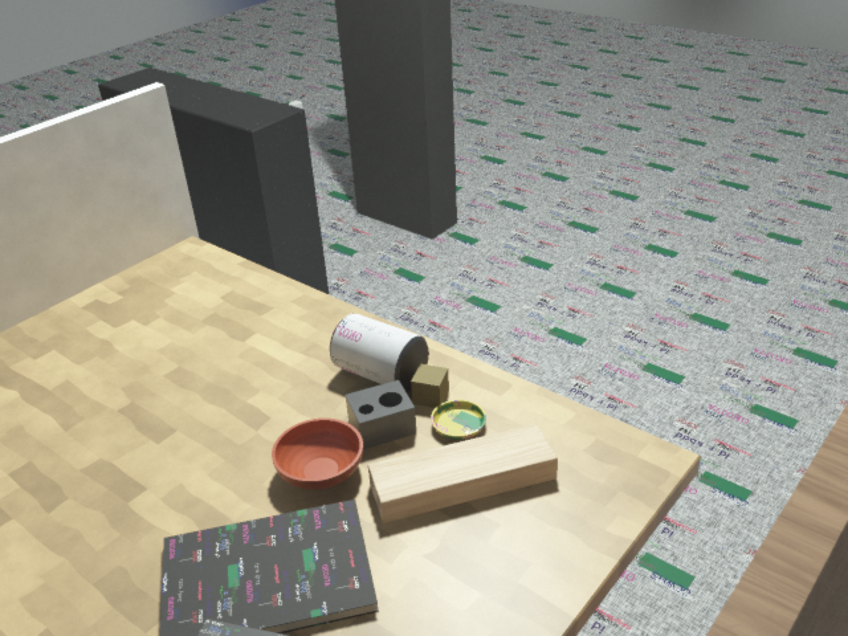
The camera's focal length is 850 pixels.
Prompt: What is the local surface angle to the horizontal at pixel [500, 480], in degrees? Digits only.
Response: 89

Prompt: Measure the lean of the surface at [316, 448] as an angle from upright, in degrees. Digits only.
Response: 58

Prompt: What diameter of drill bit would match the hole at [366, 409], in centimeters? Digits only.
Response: 1.8

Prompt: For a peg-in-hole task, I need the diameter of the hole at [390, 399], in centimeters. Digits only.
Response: 2.8

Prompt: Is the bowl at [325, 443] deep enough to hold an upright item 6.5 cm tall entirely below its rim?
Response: no

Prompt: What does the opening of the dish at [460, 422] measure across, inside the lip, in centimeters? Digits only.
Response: 6.2

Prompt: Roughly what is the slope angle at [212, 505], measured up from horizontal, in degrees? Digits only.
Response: 0

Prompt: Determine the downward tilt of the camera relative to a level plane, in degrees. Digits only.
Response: 34

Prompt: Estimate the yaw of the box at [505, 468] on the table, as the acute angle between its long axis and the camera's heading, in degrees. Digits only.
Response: 75

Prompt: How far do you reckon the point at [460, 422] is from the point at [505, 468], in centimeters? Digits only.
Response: 12.3

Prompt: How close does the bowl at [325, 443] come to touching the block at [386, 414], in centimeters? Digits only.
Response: 0.5

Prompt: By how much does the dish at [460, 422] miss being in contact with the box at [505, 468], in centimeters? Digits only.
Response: 2.8

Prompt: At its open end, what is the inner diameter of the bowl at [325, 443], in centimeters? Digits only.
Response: 9.5

